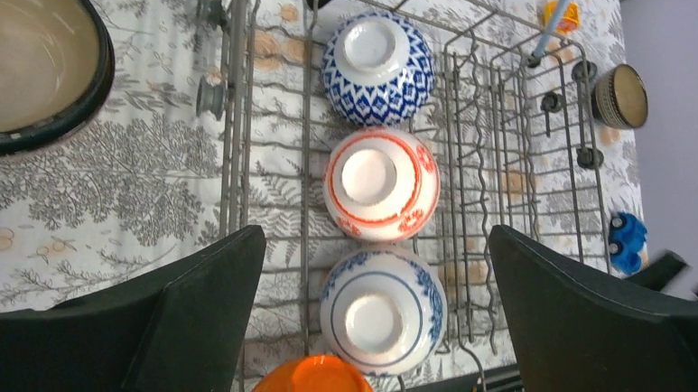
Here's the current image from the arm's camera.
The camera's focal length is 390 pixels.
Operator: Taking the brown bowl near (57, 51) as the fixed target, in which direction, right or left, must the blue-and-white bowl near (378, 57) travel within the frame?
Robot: Left.
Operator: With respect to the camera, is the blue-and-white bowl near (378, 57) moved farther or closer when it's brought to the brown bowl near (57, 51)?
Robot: Closer.
